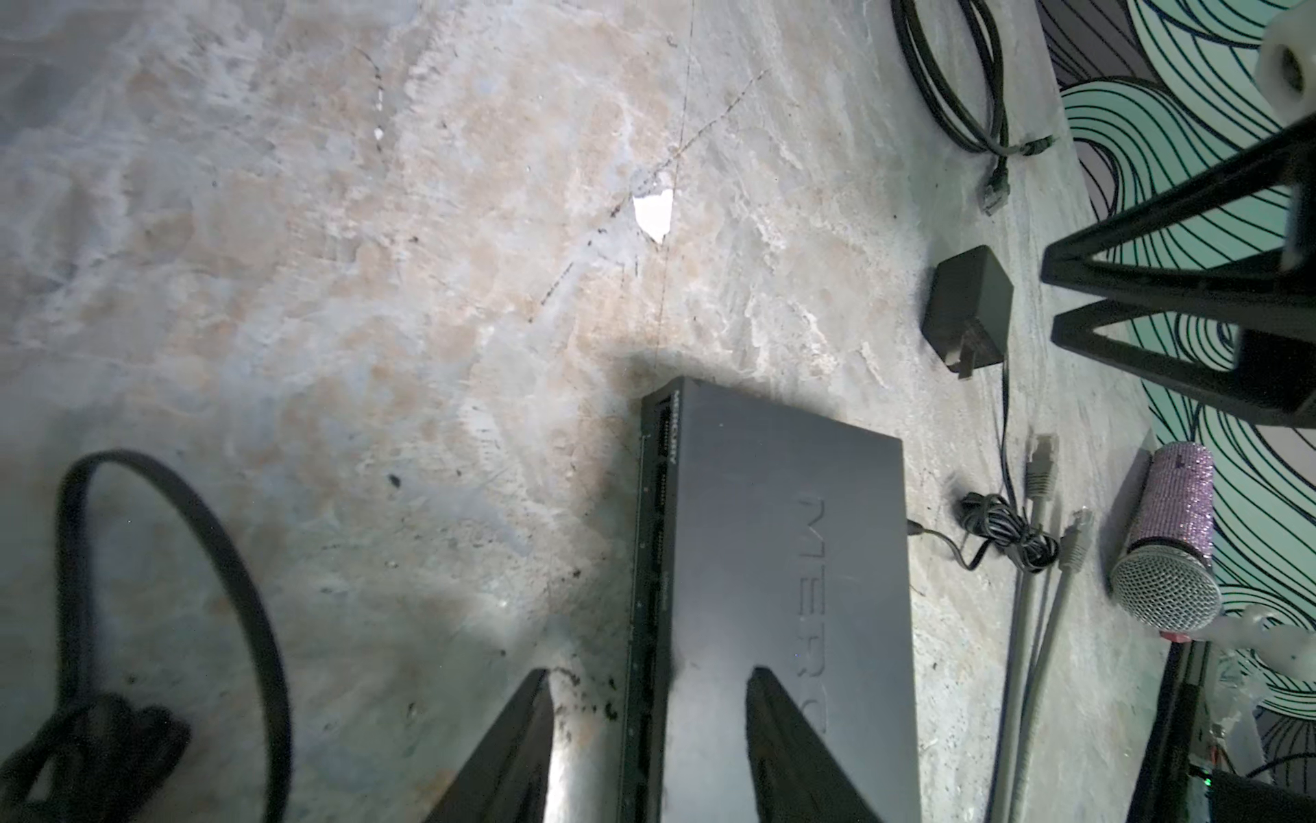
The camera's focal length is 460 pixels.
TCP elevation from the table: 3.1 cm.
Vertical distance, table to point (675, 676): 2.6 cm.
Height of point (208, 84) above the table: 0.0 cm.
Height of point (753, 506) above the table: 2.7 cm.
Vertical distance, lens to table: 11.7 cm.
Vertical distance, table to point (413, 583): 0.0 cm.
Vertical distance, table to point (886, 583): 2.7 cm.
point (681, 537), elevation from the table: 2.6 cm.
